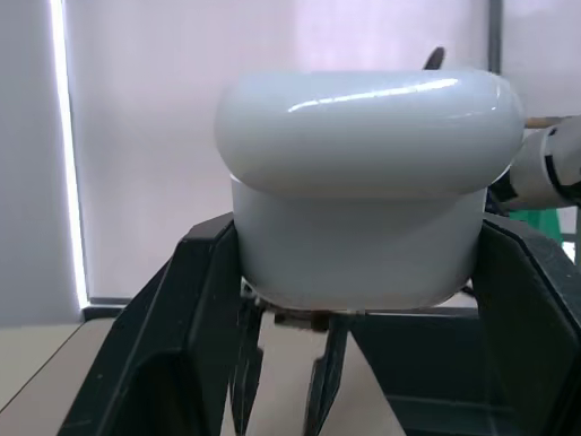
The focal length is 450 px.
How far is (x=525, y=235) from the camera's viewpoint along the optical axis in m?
0.080

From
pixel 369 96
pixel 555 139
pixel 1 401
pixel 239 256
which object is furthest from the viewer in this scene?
pixel 1 401

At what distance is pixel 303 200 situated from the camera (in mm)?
83

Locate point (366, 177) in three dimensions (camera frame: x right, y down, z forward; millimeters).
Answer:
(13, -7, 73)

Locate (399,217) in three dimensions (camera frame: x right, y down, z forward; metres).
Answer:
(0.021, 0.000, 0.084)

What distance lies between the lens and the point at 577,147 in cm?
31.0

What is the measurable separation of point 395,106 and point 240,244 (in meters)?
0.045

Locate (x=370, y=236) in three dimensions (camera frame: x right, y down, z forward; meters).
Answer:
(0.015, 0.004, 0.086)

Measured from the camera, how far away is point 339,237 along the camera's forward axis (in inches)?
3.41

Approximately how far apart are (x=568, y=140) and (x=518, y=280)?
30.3cm

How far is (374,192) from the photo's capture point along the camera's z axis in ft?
0.251

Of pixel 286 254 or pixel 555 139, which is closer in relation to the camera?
pixel 286 254

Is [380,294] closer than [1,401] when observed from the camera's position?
Yes

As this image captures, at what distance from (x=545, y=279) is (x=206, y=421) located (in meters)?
0.057

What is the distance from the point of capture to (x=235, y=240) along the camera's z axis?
97 millimetres

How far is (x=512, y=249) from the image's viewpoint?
0.256ft

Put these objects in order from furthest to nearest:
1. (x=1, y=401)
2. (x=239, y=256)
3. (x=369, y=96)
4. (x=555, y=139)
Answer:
(x=1, y=401) > (x=555, y=139) > (x=239, y=256) > (x=369, y=96)

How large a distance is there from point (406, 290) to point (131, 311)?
52 mm

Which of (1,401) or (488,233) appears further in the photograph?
(1,401)

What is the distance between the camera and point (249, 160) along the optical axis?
2.97 inches

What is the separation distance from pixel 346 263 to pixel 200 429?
0.128 feet

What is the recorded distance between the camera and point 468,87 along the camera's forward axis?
0.070m

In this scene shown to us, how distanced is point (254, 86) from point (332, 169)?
19 mm
